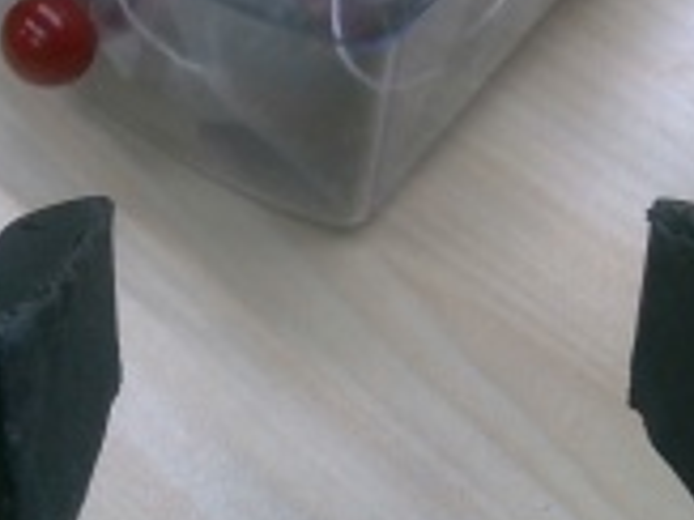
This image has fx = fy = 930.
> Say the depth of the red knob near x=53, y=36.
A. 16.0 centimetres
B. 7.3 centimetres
A
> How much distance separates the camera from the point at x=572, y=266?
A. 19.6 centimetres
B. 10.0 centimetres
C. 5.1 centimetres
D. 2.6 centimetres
A
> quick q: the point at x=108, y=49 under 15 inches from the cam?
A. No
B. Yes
B
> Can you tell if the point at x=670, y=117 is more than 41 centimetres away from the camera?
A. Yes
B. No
B
